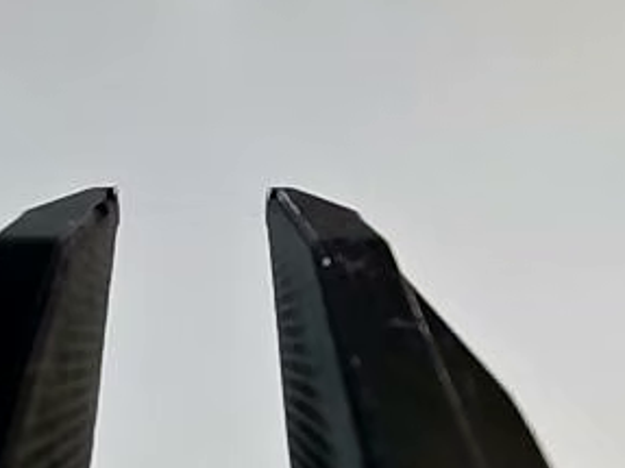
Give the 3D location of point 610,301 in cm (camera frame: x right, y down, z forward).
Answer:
(8.5, 1.9, 20.9)

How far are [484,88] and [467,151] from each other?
0.047 m

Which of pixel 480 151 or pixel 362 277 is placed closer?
pixel 362 277

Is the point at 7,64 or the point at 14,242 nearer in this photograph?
the point at 14,242

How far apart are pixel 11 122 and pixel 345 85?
18.1 centimetres

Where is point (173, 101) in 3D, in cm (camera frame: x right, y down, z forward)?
(-7.3, -6.9, 33.3)

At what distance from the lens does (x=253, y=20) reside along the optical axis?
1.286ft

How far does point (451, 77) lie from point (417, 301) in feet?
0.844

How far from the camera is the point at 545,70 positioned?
305 millimetres

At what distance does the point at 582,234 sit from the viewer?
0.229m

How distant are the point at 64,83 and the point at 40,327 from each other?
13.39 inches

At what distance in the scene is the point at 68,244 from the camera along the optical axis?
0.072m

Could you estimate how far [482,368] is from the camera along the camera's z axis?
6.8cm

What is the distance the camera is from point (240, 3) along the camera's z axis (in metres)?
0.412

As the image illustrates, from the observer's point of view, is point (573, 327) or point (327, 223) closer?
point (327, 223)

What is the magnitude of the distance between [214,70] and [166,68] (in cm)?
3.2

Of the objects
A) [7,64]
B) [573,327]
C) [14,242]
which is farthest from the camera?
[7,64]

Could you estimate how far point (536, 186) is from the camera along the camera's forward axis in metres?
0.249

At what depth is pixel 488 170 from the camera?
260mm

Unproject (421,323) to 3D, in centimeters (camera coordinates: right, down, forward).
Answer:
(1.1, 0.9, 6.9)

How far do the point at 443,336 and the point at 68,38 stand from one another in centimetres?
41.1

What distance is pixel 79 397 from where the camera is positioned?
7.1cm

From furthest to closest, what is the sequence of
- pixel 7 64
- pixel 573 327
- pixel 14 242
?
pixel 7 64, pixel 573 327, pixel 14 242
